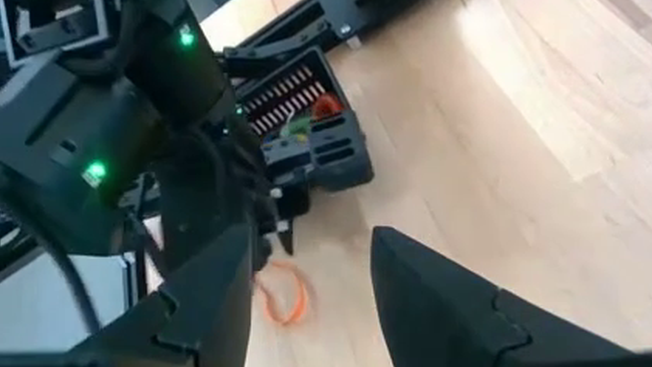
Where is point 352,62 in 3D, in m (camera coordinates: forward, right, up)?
(0.505, 0.025, 0.121)

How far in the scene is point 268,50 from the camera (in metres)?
0.508

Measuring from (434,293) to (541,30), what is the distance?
0.404m

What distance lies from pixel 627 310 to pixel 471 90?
0.644 feet

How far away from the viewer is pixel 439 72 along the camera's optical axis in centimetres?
45.2

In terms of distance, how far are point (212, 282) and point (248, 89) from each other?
42.3 centimetres

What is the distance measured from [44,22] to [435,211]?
295 mm

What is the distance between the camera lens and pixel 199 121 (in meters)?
0.253

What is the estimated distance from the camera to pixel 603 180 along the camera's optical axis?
352mm

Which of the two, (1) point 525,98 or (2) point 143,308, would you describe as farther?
(1) point 525,98

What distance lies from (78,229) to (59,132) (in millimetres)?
41

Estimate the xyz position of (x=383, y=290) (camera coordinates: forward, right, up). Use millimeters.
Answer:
(101, 11, -21)

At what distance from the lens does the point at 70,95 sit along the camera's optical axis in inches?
7.88

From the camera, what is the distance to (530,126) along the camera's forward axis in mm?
391

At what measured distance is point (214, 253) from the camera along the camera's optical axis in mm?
88

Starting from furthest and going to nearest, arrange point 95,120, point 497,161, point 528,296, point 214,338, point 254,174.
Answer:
point 497,161
point 528,296
point 254,174
point 95,120
point 214,338

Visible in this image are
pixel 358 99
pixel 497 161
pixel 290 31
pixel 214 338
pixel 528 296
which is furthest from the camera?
pixel 290 31

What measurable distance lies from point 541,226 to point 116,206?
0.277 metres

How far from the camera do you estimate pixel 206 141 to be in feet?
0.837

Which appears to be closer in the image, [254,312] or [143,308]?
[143,308]

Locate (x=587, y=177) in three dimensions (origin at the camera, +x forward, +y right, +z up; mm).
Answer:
(357, 174, 5)

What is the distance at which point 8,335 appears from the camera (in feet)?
6.243

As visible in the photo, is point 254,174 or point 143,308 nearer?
point 143,308
